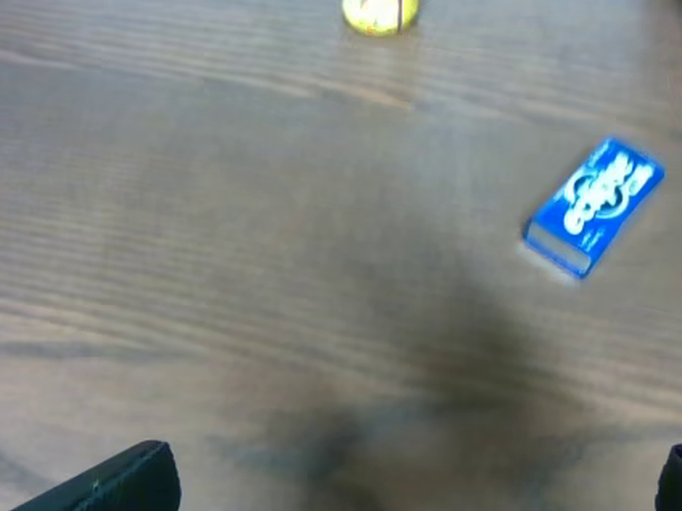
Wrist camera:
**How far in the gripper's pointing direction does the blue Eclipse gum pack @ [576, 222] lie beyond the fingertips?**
~175 millimeters

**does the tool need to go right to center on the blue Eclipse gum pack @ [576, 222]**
Yes

